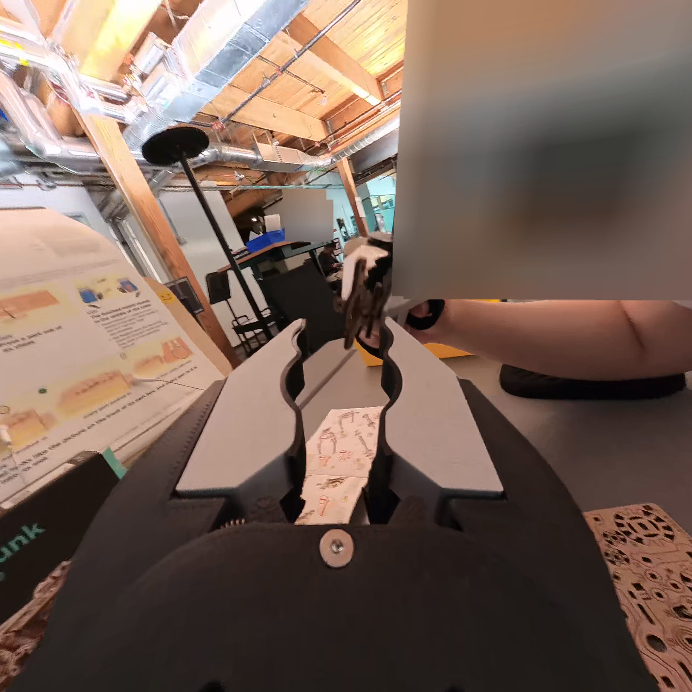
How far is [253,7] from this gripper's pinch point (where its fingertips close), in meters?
2.90

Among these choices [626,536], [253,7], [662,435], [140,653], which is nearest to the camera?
[140,653]

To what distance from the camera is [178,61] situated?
2.29 m

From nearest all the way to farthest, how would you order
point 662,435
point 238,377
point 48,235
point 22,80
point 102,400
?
point 238,377 → point 662,435 → point 102,400 → point 48,235 → point 22,80

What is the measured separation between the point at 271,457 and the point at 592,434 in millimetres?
368

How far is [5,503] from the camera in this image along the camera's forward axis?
0.23 meters

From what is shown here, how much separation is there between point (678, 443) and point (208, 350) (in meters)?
0.58

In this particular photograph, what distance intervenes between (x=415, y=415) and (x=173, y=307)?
50.3cm

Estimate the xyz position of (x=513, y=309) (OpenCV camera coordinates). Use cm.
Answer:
(18.5, -4.1, 32.2)

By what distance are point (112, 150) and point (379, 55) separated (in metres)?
4.20

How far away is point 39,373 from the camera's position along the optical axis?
329mm

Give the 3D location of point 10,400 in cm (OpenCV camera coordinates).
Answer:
(-35.3, 5.7, 30.5)

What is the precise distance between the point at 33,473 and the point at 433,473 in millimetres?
412

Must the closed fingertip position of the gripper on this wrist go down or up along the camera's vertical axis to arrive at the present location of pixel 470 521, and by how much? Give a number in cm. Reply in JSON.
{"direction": "down", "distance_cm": 4.9}

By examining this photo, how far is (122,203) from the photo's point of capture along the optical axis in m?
3.55

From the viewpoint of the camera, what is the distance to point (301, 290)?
1228 mm

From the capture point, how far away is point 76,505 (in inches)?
9.86

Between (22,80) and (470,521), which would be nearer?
(470,521)

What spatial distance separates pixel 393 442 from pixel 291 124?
6.17 meters

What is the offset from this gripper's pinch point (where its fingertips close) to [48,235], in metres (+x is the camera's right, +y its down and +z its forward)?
(-0.417, -0.141, 0.255)

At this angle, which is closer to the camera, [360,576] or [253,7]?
[360,576]

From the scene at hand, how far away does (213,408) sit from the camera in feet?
0.27

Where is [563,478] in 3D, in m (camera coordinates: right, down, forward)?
(0.204, 0.124, 0.271)

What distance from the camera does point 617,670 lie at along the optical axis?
0.133ft

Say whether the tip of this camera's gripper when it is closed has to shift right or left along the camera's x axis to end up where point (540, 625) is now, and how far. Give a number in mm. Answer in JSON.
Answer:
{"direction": "right", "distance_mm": 29}

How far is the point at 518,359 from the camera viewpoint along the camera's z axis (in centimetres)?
33.1

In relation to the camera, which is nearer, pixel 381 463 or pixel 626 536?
pixel 381 463
